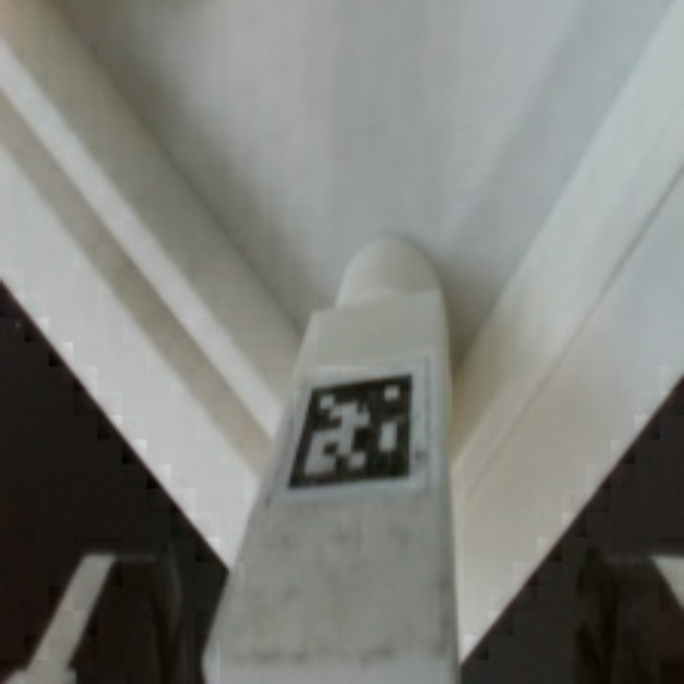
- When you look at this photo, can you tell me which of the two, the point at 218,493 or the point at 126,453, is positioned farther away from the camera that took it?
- the point at 126,453
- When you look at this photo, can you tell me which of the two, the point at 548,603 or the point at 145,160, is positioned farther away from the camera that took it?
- the point at 548,603
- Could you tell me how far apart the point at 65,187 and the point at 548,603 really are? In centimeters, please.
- about 15.0 cm
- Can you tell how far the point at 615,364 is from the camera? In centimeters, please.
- about 10.5 cm
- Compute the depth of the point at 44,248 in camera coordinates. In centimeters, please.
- about 12.0 cm
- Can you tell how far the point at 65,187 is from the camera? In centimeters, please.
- about 11.5 cm
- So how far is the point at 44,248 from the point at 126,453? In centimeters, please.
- about 5.3 cm
